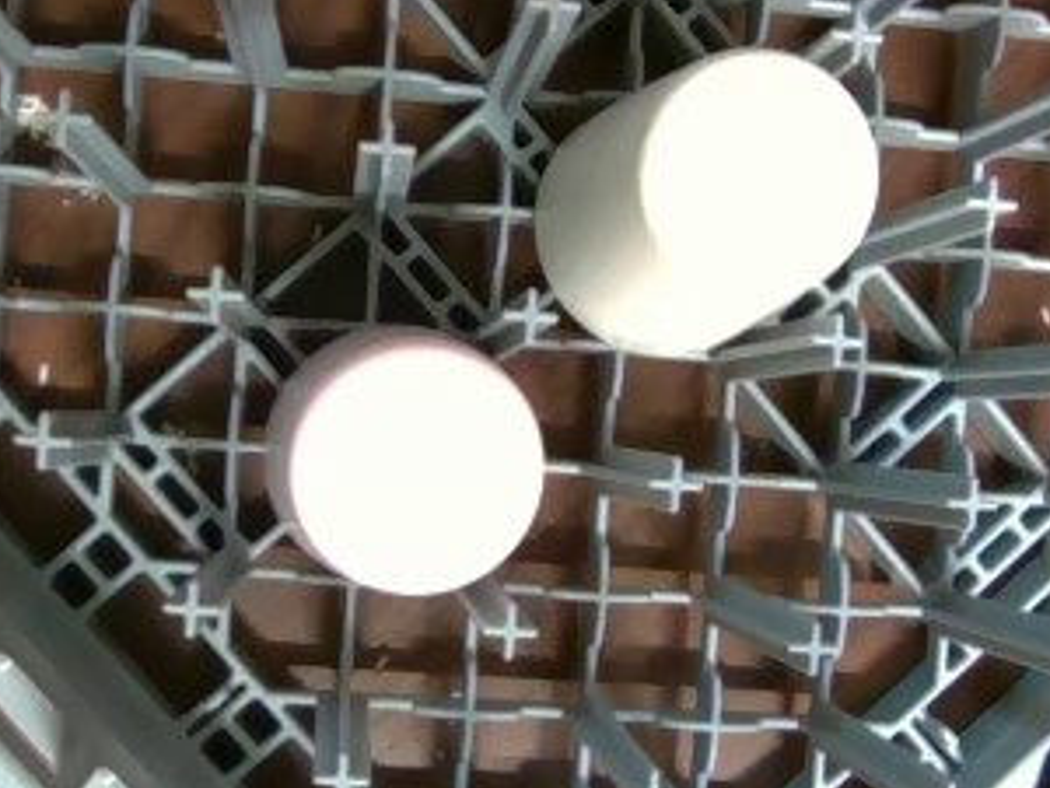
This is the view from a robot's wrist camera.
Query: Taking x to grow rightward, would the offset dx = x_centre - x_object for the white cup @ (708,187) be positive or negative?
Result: negative
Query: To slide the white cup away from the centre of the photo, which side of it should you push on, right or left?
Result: left
